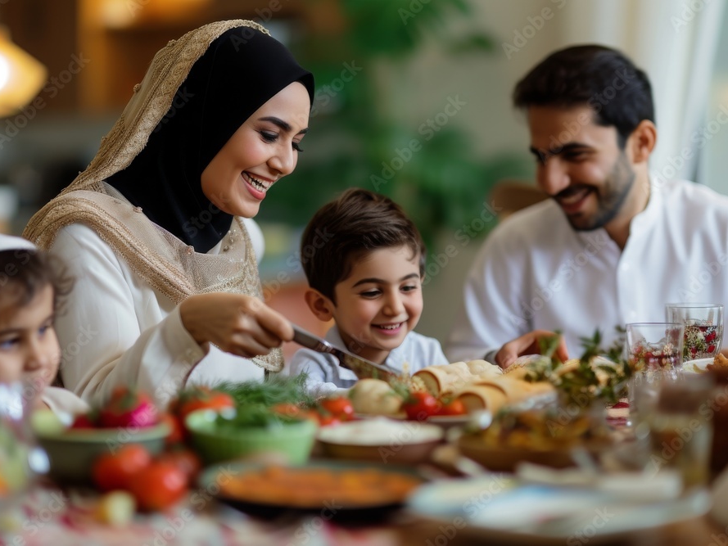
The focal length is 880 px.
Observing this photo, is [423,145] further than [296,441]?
Yes

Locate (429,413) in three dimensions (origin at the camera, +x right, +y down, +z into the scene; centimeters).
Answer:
(10, 21, 135)

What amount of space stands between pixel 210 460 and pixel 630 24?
12.1 ft

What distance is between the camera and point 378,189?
4.88 m

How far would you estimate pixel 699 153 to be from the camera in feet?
12.8

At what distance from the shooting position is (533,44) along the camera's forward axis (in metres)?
4.78

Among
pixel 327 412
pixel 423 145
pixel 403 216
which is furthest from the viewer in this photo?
pixel 423 145

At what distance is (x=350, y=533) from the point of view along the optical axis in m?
0.90

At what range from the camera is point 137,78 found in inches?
242

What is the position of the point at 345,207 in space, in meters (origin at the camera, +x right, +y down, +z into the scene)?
(-0.05, -0.17, 2.31)

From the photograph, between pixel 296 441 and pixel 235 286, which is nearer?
pixel 296 441

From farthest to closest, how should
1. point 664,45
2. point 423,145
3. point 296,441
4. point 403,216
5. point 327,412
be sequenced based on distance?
1. point 423,145
2. point 664,45
3. point 403,216
4. point 327,412
5. point 296,441

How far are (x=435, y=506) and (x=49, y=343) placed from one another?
2.63ft

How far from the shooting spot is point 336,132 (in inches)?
199

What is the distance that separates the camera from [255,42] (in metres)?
2.22

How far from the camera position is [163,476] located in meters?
0.96

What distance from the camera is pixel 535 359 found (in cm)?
163

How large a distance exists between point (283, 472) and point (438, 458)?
197 millimetres

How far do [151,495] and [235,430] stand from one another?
0.17 meters

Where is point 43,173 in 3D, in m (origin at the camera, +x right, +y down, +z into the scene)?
(-2.28, -0.70, 6.28)

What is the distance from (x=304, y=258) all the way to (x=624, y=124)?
4.49 feet

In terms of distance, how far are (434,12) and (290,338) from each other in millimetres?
3611

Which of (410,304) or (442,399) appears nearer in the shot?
(442,399)
